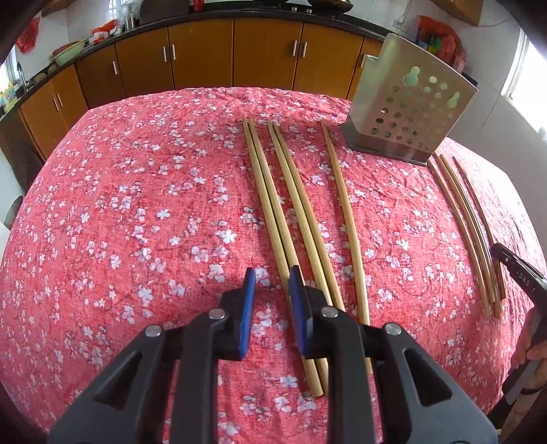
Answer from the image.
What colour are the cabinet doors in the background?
Brown
So how far away from us is the spot at pixel x=321, y=385 in this picture (cm)?
9.8 cm.
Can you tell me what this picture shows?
A dark gripper reaches over a table with a red floral cloth, where several thin wooden sticks lie near a pale perforated holder, while a hand holds a dark tool at the right and kitchen cabinets stand behind.
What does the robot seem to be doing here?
Sorting or arranging chopsticks
